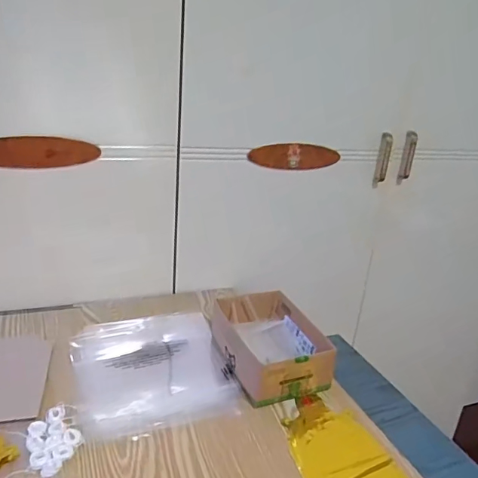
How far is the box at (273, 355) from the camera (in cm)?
68.5
